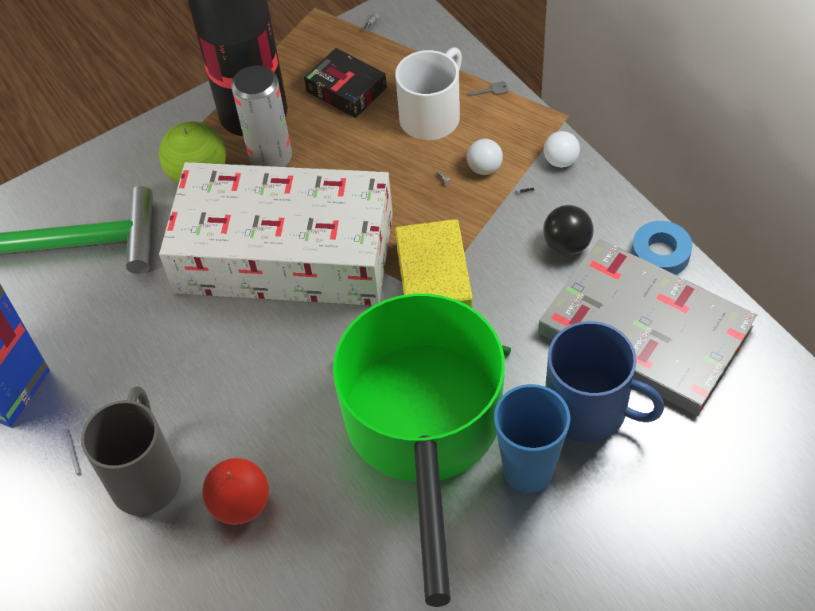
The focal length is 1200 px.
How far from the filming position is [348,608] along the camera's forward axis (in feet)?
3.762

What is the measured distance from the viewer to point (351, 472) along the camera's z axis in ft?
4.026

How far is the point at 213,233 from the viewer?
131.5cm

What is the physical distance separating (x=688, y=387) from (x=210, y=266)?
526 mm

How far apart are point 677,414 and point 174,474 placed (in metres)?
0.519

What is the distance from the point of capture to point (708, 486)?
1.198 m

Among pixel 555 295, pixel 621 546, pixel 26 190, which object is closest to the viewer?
pixel 621 546

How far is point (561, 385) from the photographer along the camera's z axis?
1.165m

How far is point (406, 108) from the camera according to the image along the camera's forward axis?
1.446 meters

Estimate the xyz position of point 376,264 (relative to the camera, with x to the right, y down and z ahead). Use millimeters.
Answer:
(-33, -44, 1300)

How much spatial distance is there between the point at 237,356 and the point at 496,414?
0.330 m

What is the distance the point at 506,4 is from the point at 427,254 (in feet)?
4.382

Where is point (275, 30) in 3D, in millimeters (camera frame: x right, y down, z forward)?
(-276, -577, 2517)

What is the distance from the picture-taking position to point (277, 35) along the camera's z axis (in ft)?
8.230

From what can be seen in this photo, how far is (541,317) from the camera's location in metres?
1.294

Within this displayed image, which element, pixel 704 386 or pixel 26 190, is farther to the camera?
pixel 26 190

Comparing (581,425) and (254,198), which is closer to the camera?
(581,425)
